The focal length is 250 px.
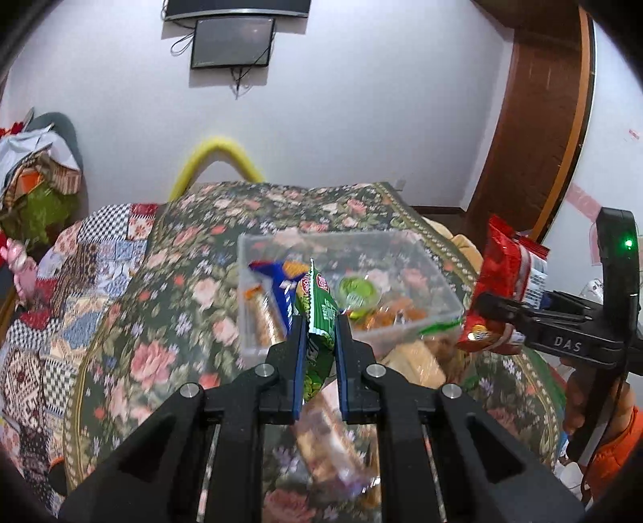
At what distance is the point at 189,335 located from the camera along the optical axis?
0.870ft

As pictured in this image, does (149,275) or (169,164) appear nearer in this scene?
(149,275)

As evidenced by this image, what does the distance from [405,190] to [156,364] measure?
193.4 centimetres

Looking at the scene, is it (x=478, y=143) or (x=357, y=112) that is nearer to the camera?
(x=357, y=112)

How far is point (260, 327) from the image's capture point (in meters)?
0.248

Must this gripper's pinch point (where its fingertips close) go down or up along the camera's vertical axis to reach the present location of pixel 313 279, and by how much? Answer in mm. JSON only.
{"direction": "up", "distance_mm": 24}

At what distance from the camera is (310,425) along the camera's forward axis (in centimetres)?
18.9

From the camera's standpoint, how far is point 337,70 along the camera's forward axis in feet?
3.546

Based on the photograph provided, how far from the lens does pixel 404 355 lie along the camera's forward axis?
20.3 centimetres

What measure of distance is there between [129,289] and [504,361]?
0.609m

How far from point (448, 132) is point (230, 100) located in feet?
5.119

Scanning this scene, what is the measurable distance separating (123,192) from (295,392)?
1.611 metres

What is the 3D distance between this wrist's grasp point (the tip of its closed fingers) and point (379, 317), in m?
0.165

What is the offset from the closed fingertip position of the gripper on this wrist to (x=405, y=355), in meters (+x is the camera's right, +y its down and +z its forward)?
(0.075, 0.051, 0.072)

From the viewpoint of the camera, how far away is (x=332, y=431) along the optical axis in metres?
0.179

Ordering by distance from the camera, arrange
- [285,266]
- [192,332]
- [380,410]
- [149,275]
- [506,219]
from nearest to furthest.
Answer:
[380,410], [285,266], [192,332], [149,275], [506,219]

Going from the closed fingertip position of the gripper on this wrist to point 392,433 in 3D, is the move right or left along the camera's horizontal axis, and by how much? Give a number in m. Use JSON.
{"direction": "right", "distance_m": 0.017}

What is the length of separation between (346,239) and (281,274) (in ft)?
0.454

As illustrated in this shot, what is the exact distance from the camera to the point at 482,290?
17.1 cm

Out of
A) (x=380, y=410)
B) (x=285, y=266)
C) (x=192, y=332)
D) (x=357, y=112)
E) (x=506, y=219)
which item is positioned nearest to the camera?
(x=380, y=410)

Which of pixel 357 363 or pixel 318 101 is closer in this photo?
pixel 357 363

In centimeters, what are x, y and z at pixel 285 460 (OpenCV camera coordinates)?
(-3.5, 19.1, 17.6)

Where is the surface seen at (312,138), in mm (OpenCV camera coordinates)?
(-57, -713, 1331)

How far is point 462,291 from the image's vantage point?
14.83 inches

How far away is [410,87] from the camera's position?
1.250 m

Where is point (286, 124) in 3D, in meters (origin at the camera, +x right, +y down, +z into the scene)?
(-0.198, -0.756, 1.224)

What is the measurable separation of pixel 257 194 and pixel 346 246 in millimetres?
374
